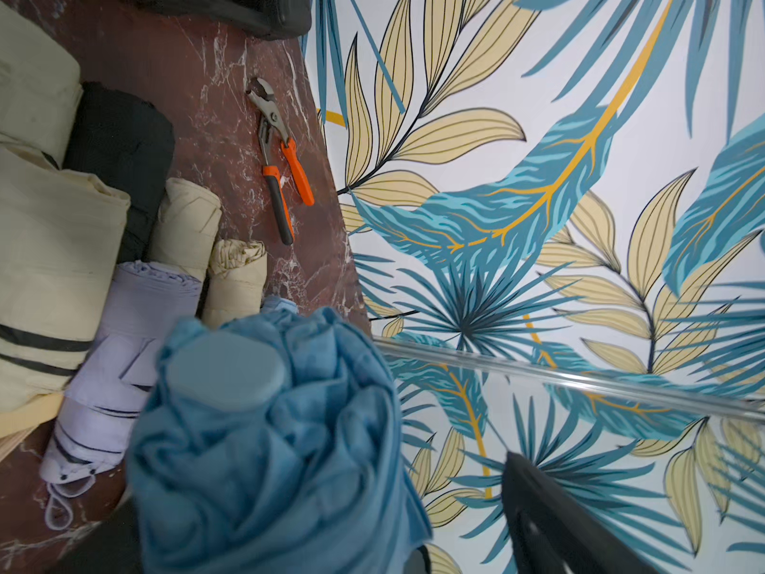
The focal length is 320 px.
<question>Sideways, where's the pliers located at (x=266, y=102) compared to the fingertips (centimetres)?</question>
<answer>10.3 centimeters left</answer>
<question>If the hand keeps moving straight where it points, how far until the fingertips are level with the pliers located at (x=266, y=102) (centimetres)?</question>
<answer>around 40.7 centimeters</answer>
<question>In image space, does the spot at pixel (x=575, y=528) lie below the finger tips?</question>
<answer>yes</answer>
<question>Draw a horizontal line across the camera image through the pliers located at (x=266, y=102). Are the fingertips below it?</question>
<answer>yes</answer>
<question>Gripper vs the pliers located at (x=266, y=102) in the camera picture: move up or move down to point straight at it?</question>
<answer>up</answer>
